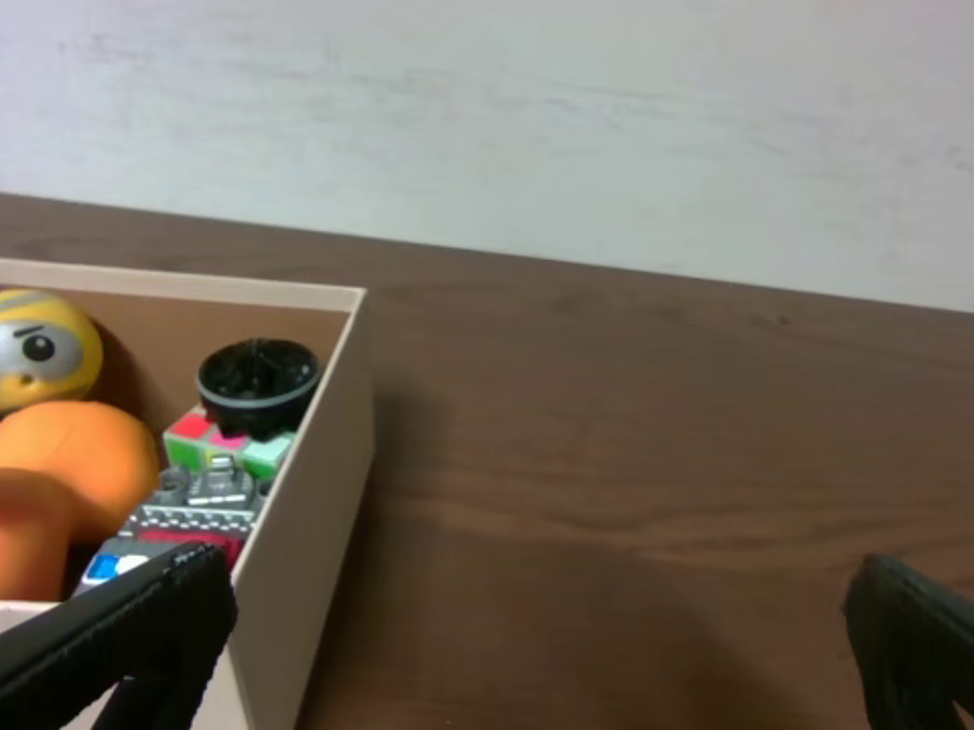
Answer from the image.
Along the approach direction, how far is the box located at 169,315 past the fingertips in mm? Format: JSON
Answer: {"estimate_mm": 218}
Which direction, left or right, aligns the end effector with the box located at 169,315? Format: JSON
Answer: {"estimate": "left"}
